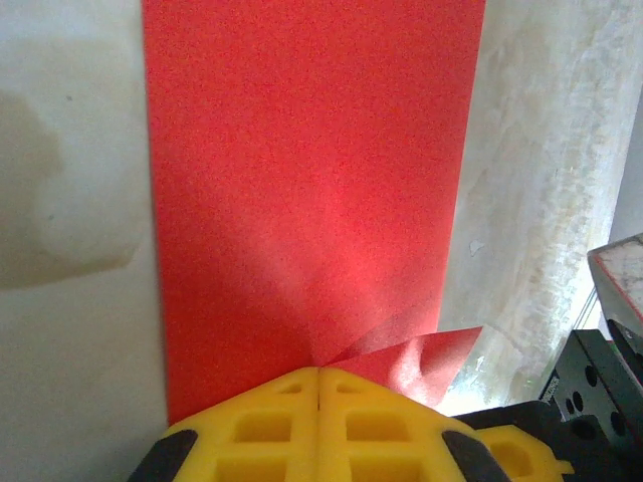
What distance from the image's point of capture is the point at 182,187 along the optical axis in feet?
0.198

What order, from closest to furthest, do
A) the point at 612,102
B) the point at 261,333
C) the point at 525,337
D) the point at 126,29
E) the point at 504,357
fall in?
the point at 126,29 → the point at 261,333 → the point at 504,357 → the point at 525,337 → the point at 612,102

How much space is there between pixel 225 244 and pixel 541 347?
0.325m

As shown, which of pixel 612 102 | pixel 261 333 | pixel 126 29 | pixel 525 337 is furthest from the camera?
pixel 612 102

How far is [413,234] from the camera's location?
0.385ft

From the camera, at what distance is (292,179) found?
77 millimetres

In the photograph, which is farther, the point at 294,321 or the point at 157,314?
the point at 294,321

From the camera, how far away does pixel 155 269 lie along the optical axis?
2.37 inches

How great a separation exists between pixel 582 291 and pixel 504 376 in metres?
0.255

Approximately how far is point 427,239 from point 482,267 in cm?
6.0

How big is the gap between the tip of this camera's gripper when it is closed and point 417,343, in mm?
48

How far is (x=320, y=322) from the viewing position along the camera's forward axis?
9.3cm

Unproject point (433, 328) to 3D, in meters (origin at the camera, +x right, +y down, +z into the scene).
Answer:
(0.043, 0.031, 0.144)

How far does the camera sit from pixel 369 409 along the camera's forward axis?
7.1 centimetres

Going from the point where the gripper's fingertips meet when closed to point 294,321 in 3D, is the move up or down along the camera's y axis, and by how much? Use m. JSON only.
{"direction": "up", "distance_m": 0.017}

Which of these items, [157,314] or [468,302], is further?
[468,302]

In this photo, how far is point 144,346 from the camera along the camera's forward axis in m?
0.062

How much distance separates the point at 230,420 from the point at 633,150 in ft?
2.059

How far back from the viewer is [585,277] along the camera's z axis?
417mm

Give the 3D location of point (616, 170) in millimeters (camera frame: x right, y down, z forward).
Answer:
(324, -80, 419)

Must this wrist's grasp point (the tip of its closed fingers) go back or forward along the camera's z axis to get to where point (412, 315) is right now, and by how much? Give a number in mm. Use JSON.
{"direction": "forward", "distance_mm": 35}

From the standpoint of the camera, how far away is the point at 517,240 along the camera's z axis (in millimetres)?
201

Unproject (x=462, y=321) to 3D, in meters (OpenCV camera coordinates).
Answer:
(0.062, 0.033, 0.166)

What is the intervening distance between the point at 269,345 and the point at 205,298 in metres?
0.021

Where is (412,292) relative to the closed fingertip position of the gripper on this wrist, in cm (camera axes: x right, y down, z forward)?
(3.0, -1.9, 3.1)

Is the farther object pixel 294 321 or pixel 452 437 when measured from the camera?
pixel 294 321
